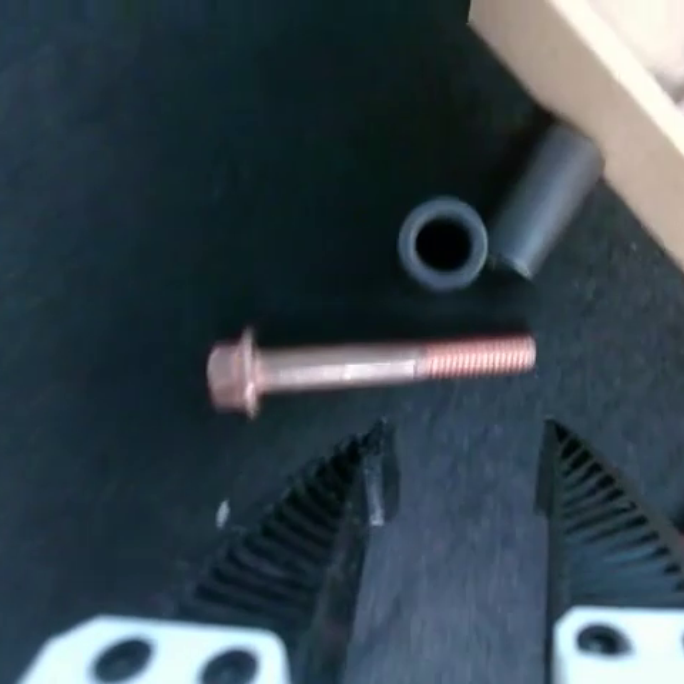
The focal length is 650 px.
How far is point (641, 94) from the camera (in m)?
0.13
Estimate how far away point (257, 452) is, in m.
0.16
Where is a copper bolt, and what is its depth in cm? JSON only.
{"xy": [244, 371], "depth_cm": 14.7}
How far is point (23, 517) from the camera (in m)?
0.16
